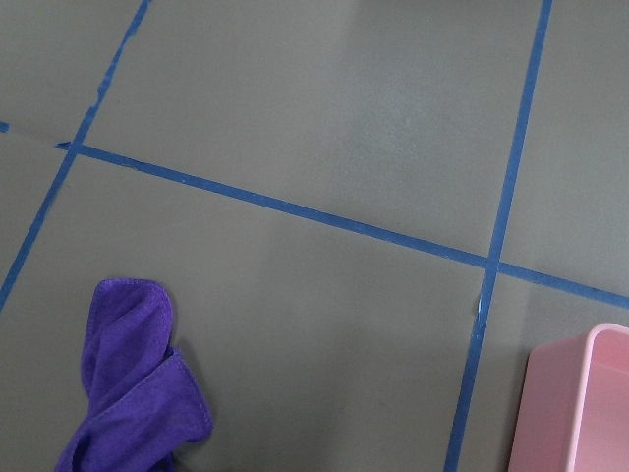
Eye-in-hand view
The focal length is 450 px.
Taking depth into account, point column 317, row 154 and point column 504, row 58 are 21.2 centimeters apart.
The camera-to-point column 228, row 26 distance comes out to 46.8 centimeters.
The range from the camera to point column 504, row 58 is 45.1 centimeters.
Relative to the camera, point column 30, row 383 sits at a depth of 38.3 centimeters.
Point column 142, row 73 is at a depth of 45.5 centimeters.
